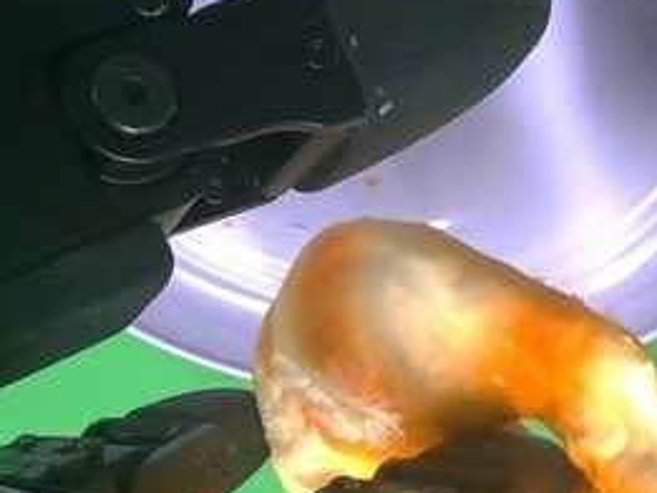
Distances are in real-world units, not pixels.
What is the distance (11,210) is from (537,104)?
173 millimetres

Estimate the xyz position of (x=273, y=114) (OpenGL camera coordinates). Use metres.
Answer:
(-0.005, 0.011, -0.084)

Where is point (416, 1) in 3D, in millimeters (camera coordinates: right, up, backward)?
(8, 23, -95)

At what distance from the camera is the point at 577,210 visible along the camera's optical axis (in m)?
0.25

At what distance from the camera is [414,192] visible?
0.26 meters

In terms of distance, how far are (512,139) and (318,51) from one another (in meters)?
0.16

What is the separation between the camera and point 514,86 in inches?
8.92

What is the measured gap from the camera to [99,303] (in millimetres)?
78

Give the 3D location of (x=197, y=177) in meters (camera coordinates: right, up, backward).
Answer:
(-0.011, 0.006, -0.082)

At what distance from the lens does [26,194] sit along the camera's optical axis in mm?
76

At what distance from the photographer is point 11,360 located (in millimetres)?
76

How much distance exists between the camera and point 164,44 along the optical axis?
0.08 meters

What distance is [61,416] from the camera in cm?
36.4

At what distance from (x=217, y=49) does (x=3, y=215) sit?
0.02 meters

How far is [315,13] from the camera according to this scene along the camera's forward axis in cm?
8.9
